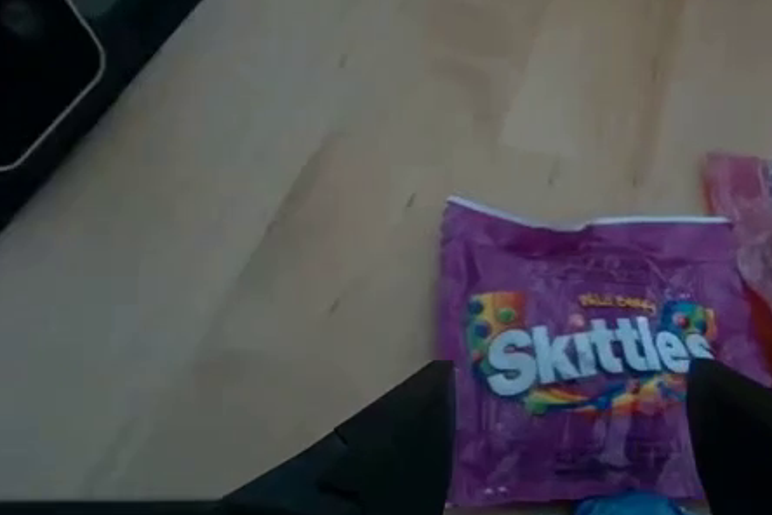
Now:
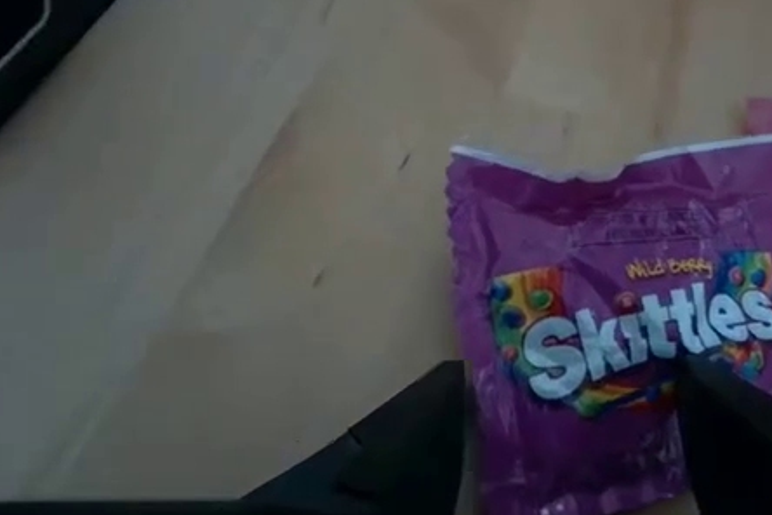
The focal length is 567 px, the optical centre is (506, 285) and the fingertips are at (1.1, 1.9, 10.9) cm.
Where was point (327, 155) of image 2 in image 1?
[342, 195]
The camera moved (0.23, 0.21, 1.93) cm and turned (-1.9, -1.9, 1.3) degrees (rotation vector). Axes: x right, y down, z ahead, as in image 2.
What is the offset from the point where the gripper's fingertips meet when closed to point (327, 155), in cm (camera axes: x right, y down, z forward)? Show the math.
Match in image 1: (342, 195)
Lens distortion: small
With the camera's turn undone = (342, 195) rotated by (1.9, 1.9, -1.3) degrees = (359, 180)
Disparity in x = 359 − 327 = 32 px
Pixels from centre = 359 − 506 = -147 px
Depth = (focal length × move right − pixels from centre × move ahead) ÷ disparity = (567 × 0.23 − (-147) × 1.93) ÷ 32 = (130.41 − (-283.71)) ÷ 32 = 414.12 ÷ 32 = 12.9 cm
Right of the camera = (x − centre x) × depth ÷ focal length = (327 − 506) × 12.9 ÷ 567 = -4.1 cm
Down from the camera = (y − centre y) × depth ÷ focal length = (155 − 285) × 12.9 ÷ 567 = -3.0 cm
Offset = (right, down, depth) − fingertips = (-4.1, -3.0, 12.9) − (1.1, 1.9, 10.9) = (-5.2, -4.9, 2.0) cm
Would the fingertips close on that exact spot? no
